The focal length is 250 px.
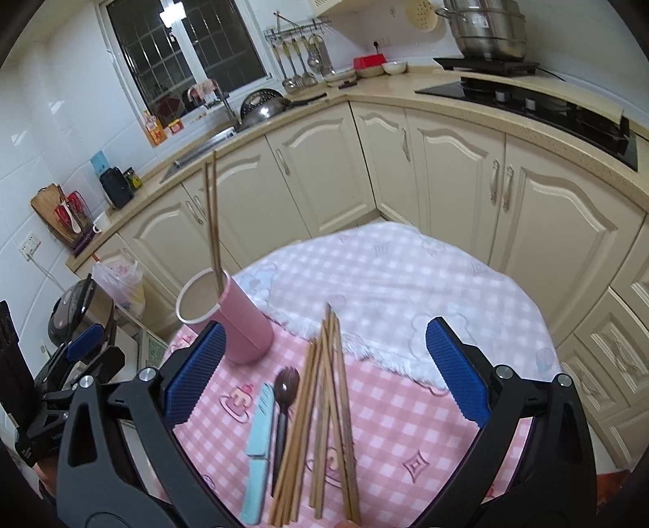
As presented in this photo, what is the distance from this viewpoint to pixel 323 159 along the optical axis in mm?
1177

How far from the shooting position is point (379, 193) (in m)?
1.35

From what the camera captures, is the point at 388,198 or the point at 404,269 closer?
the point at 404,269

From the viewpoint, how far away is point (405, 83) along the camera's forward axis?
910 mm

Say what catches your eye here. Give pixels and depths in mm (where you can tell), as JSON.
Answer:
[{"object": "white fringed cloth", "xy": [390, 284], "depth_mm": 319}, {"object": "chopsticks", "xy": [325, 414], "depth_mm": 222}, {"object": "rice cooker", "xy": [73, 309]}]

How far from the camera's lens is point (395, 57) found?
1.23 m

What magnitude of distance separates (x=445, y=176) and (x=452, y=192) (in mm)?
63

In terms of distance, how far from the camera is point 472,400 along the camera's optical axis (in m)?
0.06

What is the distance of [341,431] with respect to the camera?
0.21 m

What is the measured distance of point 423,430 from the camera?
18.3cm

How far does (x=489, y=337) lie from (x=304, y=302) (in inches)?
9.56

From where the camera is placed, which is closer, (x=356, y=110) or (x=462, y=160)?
(x=462, y=160)

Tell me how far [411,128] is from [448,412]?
86.2 centimetres

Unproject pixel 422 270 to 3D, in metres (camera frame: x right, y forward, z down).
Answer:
(0.128, 0.316, 0.027)

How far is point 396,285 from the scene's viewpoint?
0.32 metres

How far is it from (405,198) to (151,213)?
46.99 inches

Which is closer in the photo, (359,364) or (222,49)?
(359,364)

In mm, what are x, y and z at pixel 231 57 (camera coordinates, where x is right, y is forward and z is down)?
(-630, 1193, -1268)
